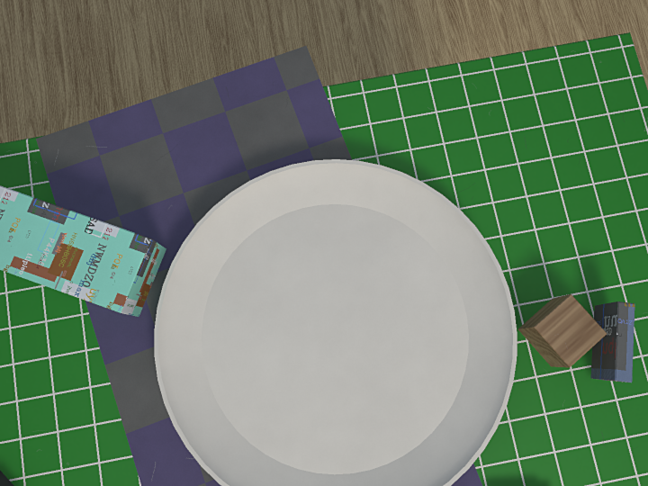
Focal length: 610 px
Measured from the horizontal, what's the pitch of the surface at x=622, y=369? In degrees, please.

about 0°

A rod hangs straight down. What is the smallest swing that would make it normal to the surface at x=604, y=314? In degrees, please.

about 90°

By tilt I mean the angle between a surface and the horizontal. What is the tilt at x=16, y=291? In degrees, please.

about 0°

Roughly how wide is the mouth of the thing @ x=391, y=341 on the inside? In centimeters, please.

about 26.2 centimetres

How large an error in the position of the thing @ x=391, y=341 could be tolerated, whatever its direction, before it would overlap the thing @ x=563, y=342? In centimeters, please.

about 0.9 centimetres

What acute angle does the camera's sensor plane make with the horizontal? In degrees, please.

about 11°

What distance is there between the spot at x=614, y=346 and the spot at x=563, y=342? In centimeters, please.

about 3.6 centimetres

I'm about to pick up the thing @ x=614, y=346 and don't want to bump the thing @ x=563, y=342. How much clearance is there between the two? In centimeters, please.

about 0.6 centimetres

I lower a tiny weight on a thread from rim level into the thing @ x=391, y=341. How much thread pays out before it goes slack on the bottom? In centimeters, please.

about 1.7 centimetres

